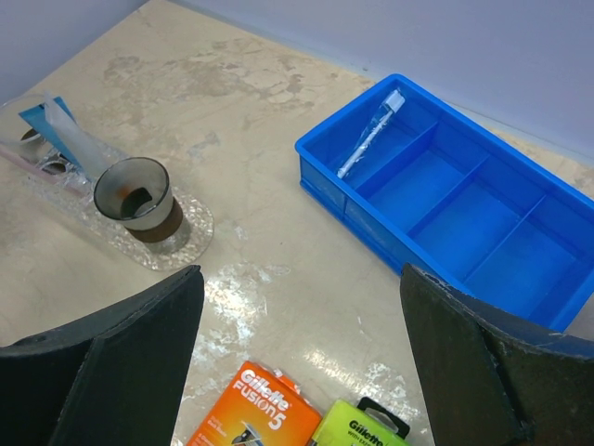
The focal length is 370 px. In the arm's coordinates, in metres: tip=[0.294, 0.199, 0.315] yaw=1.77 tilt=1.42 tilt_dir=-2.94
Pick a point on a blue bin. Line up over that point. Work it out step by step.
Blue bin: pixel (463, 214)
Going straight down, the gripper lands at: (311, 382)
Gap right in the picture ≈ 0.209 m
Gap up in the picture ≈ 0.211 m
Picture right, in the arm's axes = (cos(yaw), sin(yaw)) = (cos(1.77), sin(1.77)) = (-0.198, 0.980)
Picture up, in the arm's axes = (-sin(yaw), cos(yaw)) = (-0.980, -0.198)
Move = gap right · picture right + gap up · picture up = 0.209 · (-0.198, 0.980) + 0.211 · (-0.980, -0.198) = (-0.248, 0.163) m
Goal = tip + move = (0.294, 0.199) + (-0.248, 0.163) = (0.046, 0.362) m
Distance to move = √((-0.248)² + 0.163²) = 0.297 m
Lined up before the move (within 0.02 m)? 0.297 ≥ 0.02, so no
